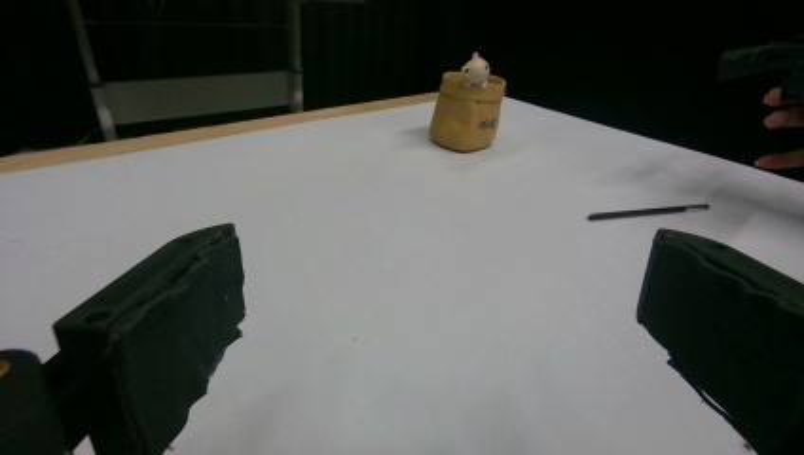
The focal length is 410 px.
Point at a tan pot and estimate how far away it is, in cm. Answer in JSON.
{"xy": [465, 122], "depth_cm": 46.3}
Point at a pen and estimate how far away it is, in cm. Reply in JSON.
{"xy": [643, 213], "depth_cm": 38.6}
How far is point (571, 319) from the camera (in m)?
0.25
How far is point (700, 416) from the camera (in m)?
0.20
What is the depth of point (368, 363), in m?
0.21
